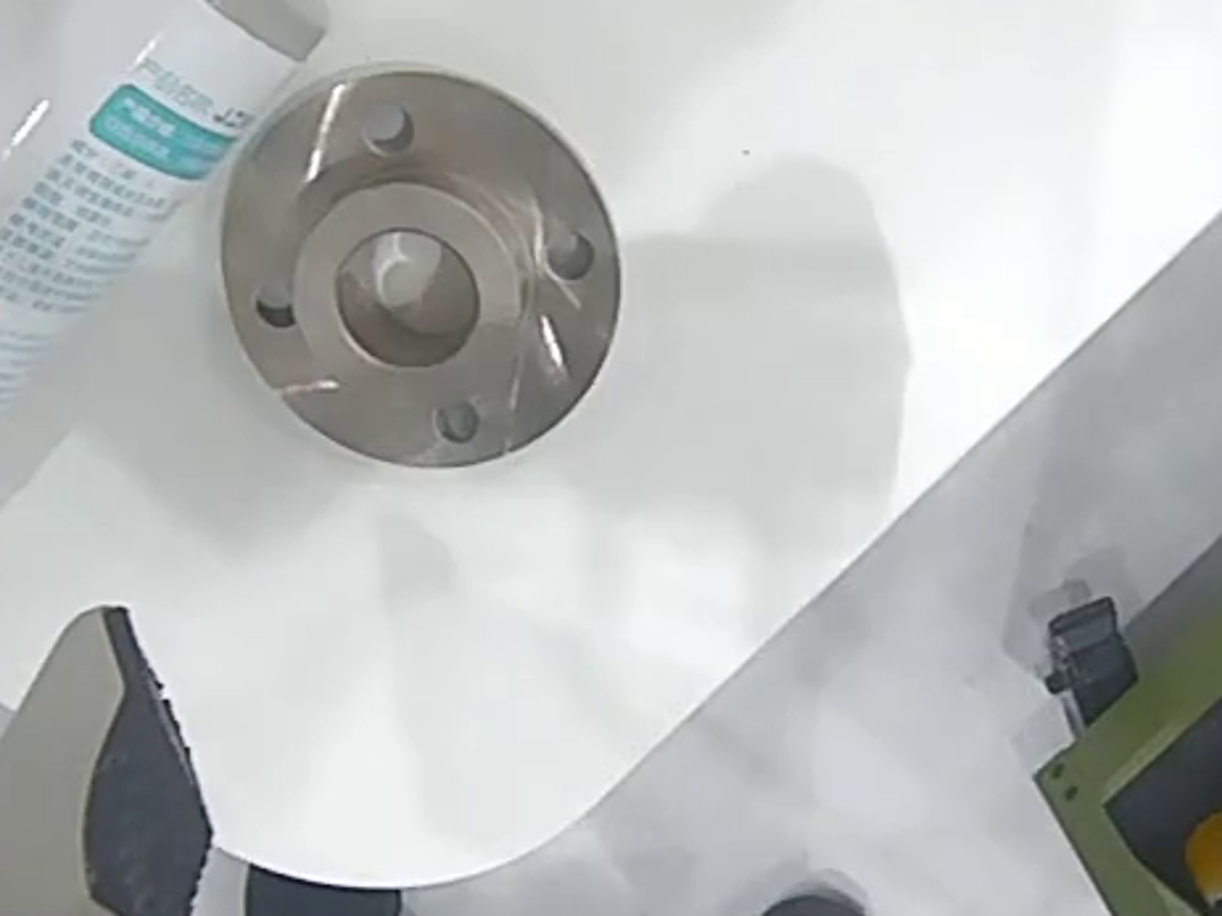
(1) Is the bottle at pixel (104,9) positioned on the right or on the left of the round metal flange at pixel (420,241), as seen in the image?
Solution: left
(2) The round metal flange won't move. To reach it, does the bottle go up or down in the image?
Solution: down
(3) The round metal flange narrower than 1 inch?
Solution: No.
